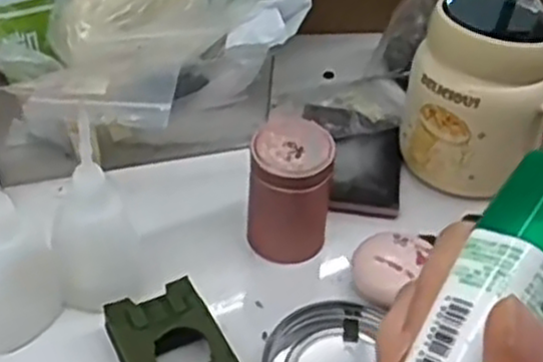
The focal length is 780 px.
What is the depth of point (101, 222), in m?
0.365
